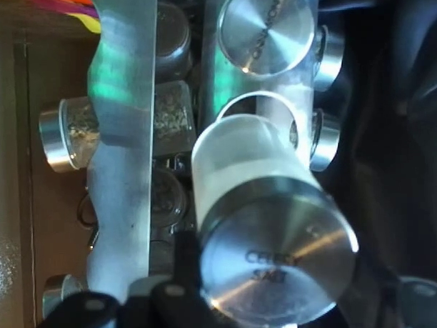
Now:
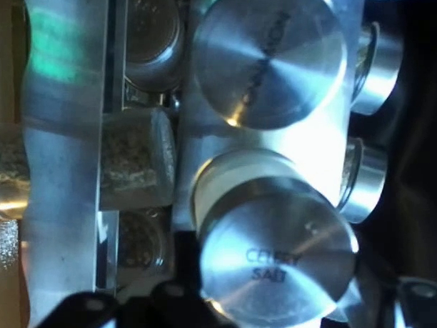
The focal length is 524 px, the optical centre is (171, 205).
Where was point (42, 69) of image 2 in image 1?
[107, 52]
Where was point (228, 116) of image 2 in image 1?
[243, 66]
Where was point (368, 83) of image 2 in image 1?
[322, 66]
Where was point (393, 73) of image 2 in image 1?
[338, 58]
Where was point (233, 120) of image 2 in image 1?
[246, 68]
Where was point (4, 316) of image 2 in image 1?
out of view
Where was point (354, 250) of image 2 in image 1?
on the gripper
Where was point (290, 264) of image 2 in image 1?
moved
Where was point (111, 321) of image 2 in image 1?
on the gripper
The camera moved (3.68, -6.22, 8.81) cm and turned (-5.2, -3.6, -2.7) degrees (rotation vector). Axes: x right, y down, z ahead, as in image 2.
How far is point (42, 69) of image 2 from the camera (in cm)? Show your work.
Same point in image 1: (107, 52)
Lens distortion: small
Without the rotation = (107, 52) rotated by (5.2, 3.6, 2.7) degrees = (147, -2)
Disparity in x = 147 - 42 = 105 px
Pixels from centre = 147 - 171 = -24 px
Depth = (focal length × move right - pixels from centre × move ahead) / disparity = (524 × 3.68 - (-24) × 8.81) / 105 = (1928.32 - (-211.44)) / 105 = 2139.76 / 105 = 20.4 cm
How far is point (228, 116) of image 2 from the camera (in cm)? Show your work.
Same point in image 1: (243, 66)
Lens distortion: small
Without the rotation = (243, 66) rotated by (5.2, 3.6, 2.7) degrees = (287, 16)
Disparity in y = 16 - 116 = -100 px
Pixels from centre = 16 - 205 = -189 px
Depth = (focal length × move down - pixels from centre × move ahead) / disparity = (524 × (-6.22) - (-189) × 8.81) / (-100) = (-3259.28 - (-1665.09)) / (-100) = -1594.19 / (-100) = 15.9 cm
